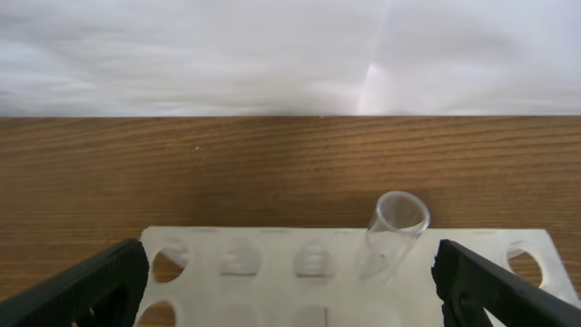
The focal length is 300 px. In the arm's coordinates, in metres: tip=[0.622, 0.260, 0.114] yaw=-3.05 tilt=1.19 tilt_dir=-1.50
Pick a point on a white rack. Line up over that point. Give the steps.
White rack: at (272, 272)
Where the gripper would land: (294, 279)
Error right in the image ≈ -0.009 m
Error up in the image ≈ 0.003 m
Image right, in the arm's axes = (cos(yaw), sin(yaw)) = (cos(-3.05), sin(-3.05)) = (-0.996, -0.091)
Image up, in the arm's axes = (-sin(yaw), cos(yaw)) = (0.091, -0.996)
Move = error right × image right + error up × image up = -0.009 × (-0.996, -0.091) + 0.003 × (0.091, -0.996) = (0.009, -0.002) m
New position = tip + move = (0.622, 0.260) + (0.009, -0.002) = (0.631, 0.258) m
Distance to move = √(0.009² + (-0.002)²) = 0.009 m
Lined up before moving (within 0.02 m)? 0.009 < 0.02, so yes
